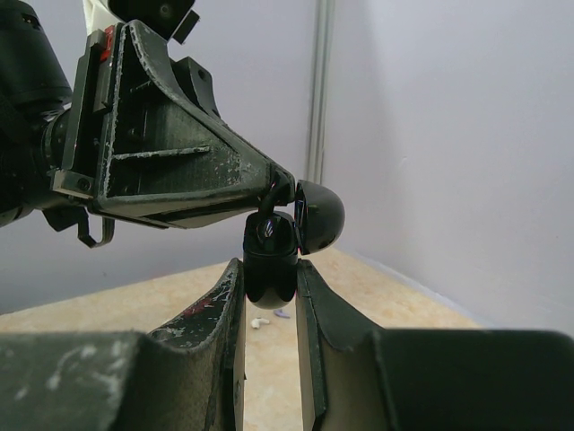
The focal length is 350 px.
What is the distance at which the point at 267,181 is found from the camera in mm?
137

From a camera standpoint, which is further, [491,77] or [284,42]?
[284,42]

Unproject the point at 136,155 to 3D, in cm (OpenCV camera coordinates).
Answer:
(-6.9, -2.9, 16.0)

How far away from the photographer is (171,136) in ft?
0.538

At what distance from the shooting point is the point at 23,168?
212 millimetres

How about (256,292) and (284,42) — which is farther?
(284,42)

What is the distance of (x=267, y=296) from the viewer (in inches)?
5.01

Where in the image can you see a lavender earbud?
[283,313]

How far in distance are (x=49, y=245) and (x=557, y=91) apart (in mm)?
861

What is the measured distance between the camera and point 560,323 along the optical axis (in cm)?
52.5

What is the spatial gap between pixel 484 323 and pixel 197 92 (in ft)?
2.074

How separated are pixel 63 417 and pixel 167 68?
18.2 cm

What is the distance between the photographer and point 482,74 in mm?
561

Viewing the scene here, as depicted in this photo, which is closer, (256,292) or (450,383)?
(450,383)

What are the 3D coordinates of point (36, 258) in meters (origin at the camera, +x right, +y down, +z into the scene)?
(-0.460, 0.073, 0.639)

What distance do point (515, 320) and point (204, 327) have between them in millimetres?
656

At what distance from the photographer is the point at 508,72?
1.734 feet

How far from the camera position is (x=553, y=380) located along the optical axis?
0.031 meters

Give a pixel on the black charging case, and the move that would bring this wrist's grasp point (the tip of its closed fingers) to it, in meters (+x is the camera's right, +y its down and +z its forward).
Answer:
(269, 262), offset (-0.002, -0.005, -0.028)

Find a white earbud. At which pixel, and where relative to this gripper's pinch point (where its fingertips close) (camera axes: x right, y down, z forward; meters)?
[260,321], offset (-0.040, 0.151, 0.434)
